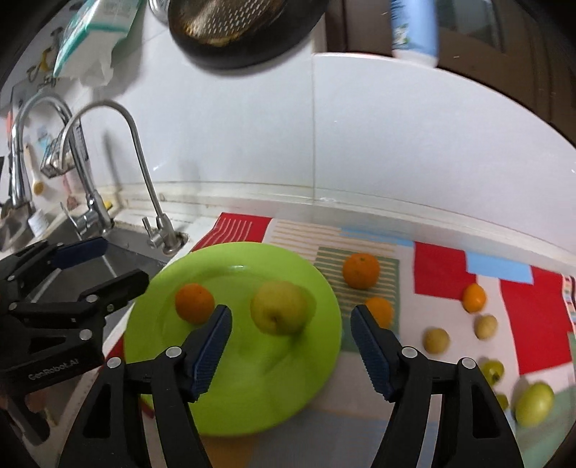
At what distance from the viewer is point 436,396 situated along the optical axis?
132mm

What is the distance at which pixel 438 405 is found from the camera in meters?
0.124

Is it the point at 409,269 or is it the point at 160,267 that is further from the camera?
the point at 160,267

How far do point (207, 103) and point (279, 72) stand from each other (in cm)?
11.8

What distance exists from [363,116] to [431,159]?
0.329ft

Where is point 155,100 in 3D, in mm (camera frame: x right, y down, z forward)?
(-236, -256, 268)

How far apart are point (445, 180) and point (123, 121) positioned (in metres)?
0.588

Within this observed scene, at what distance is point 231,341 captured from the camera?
0.618ft

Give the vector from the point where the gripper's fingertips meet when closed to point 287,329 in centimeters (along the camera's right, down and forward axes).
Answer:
(-0.4, 3.0, 4.3)

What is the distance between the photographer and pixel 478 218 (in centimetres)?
23.7

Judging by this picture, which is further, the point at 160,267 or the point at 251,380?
the point at 160,267

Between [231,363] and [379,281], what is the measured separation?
0.181m

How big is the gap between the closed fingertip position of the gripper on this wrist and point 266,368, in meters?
0.079

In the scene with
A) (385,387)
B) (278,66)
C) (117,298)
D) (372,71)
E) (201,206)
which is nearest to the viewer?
(385,387)

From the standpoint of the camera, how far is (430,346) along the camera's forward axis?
161mm

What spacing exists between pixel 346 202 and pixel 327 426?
0.268 metres

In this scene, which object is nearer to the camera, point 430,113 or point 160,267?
point 430,113

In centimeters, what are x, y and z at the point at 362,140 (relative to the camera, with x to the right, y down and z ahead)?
(8.7, -13.1, 23.9)

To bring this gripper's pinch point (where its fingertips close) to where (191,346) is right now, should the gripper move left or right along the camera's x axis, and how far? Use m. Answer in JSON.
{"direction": "left", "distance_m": 0.042}

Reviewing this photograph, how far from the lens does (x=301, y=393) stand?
139mm

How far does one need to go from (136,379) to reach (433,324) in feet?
0.817

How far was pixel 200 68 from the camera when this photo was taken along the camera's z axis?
22.2cm

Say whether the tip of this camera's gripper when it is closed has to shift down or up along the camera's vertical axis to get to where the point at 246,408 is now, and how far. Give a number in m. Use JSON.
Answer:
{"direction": "down", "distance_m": 0.084}

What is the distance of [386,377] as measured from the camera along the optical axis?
6.6 centimetres

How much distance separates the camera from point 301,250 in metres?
0.285

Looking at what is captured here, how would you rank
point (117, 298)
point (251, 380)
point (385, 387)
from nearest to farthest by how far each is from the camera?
point (385, 387) → point (117, 298) → point (251, 380)

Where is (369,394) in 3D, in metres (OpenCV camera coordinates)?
(0.065, 0.122, 0.146)
